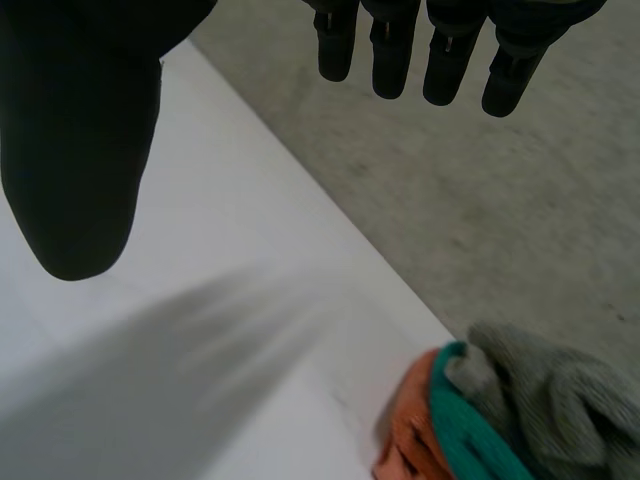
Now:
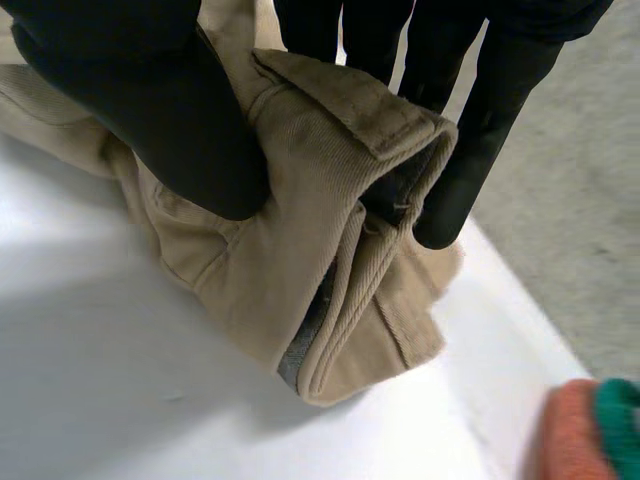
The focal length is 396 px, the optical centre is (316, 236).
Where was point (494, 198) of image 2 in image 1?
[371, 207]
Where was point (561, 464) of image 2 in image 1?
[397, 410]
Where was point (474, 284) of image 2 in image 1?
[349, 283]
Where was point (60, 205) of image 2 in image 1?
out of view
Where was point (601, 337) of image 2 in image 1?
[465, 313]
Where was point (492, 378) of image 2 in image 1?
[358, 357]
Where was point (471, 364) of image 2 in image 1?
[338, 348]
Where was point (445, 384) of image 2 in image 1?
[310, 366]
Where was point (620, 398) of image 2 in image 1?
[450, 356]
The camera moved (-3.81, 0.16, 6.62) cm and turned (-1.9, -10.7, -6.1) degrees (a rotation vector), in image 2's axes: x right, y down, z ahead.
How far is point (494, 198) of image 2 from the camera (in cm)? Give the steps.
Match in image 1: (371, 207)
Lens distortion: small
Without the rotation = (371, 207) rotated by (1.9, 10.7, 6.1) degrees = (453, 202)
Parallax in x = 453 - 494 = -41 px
Pixels from centre = 453 - 316 = 137 px
Depth = (focal length * move right - pixels from centre * move ahead) / parallax = (396 * (-3.81) - 137 * 6.62) / (-41) = (-1508.76 - 906.94) / (-41) = -2415.7 / (-41) = 58.9 cm
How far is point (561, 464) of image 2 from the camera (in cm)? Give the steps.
Match in image 1: (397, 410)
Lens distortion: small
Without the rotation = (397, 410) rotated by (1.9, 10.7, 6.1) degrees = (457, 415)
Parallax in x = 457 - 561 = -104 px
Pixels from centre = 457 - 316 = 141 px
Depth = (focal length * move right - pixels from centre * move ahead) / parallax = (396 * (-3.81) - 141 * 6.62) / (-104) = (-1508.76 - 933.42) / (-104) = -2442.18 / (-104) = 23.5 cm
